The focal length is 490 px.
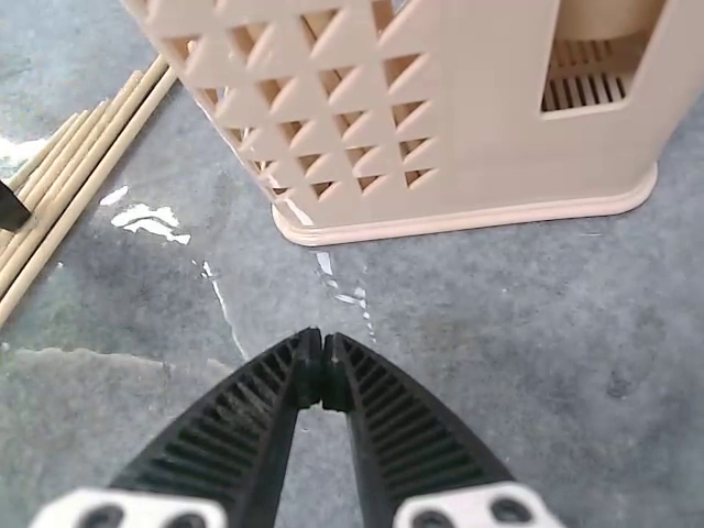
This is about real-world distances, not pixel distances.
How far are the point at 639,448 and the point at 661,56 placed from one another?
0.359 ft

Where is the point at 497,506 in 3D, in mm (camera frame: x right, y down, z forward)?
(20, 36, 74)

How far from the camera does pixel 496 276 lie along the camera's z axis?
0.180 metres

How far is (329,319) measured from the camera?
7.29 inches

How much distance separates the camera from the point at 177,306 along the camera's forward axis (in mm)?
200

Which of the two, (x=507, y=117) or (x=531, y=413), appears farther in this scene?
(x=531, y=413)

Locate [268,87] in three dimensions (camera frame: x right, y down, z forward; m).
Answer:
(-0.024, -0.044, 0.125)

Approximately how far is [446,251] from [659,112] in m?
0.080

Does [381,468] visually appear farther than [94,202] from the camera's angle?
No

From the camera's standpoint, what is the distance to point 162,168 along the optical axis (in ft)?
0.763

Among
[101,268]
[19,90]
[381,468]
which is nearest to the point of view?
[381,468]

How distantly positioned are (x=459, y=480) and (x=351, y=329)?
4.05 inches

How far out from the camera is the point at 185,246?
212 millimetres

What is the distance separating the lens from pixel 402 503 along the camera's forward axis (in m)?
0.076

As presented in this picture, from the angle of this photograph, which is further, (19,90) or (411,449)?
(19,90)

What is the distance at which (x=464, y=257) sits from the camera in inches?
7.29

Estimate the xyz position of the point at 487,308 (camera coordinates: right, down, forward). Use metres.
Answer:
(0.044, 0.016, 0.175)

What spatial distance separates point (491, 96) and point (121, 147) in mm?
191

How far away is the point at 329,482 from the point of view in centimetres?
16.1

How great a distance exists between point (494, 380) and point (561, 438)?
26 mm

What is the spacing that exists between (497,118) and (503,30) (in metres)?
0.029

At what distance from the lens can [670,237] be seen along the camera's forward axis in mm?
173

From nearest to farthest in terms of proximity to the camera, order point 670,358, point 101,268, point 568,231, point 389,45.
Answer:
point 389,45 < point 670,358 < point 568,231 < point 101,268
